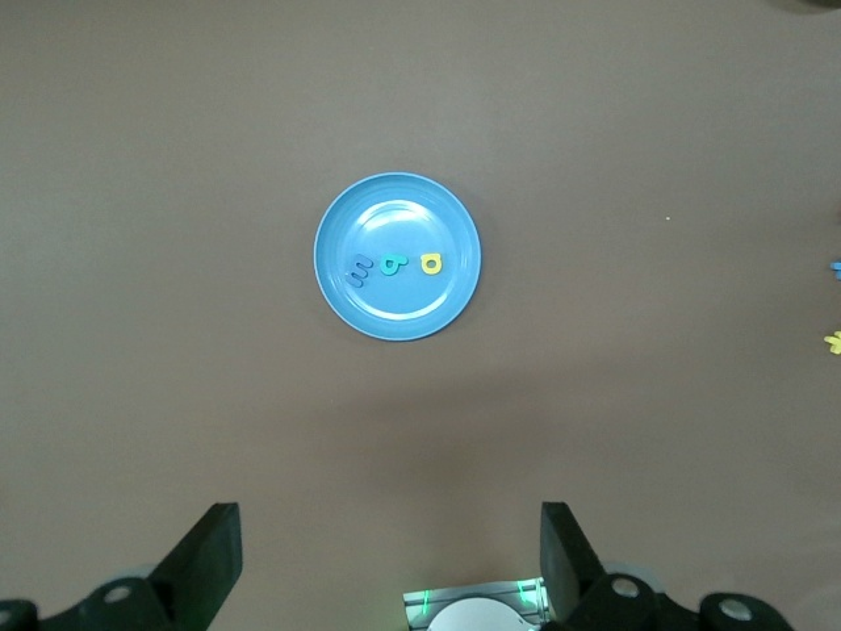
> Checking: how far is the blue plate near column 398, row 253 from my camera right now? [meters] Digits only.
0.621
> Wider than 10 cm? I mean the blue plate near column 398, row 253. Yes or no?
yes
